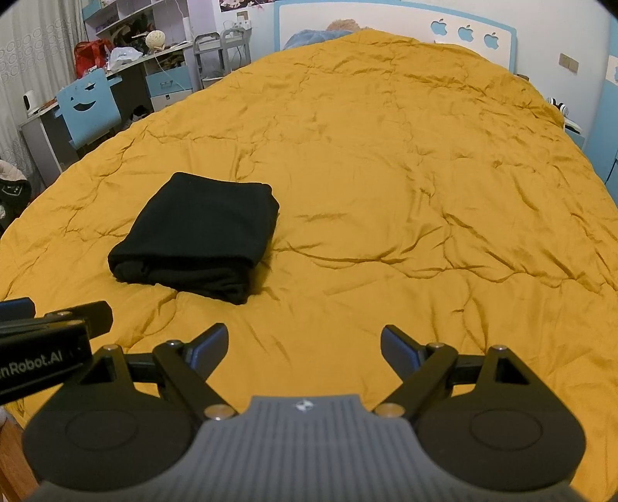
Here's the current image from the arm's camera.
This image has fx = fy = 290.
> What depth would a depth sensor at the camera report for the spot at pixel <175, 307>?
A. 6.7 inches B. 3.5 inches C. 24.2 inches D. 12.7 inches
D.
> Camera-to-spot at pixel <541, 348> range?
A. 17.4 inches B. 5.4 inches C. 9.7 inches D. 3.0 inches
C.
> Does the camera see the spot at pixel <497, 110> at a greater distance than the spot at pixel <279, 318>?
A. Yes B. No
A.
> please estimate depth for the spot at pixel <198, 256>
A. 19.6 inches B. 12.3 inches
B.
> What is the depth value of the spot at pixel <547, 292>?
A. 8.0 inches B. 3.5 inches C. 5.3 inches D. 12.0 inches
D.
> What's the distance from my viewpoint to the spot at pixel <459, 244>?
A. 15.0 inches B. 9.0 inches
A.
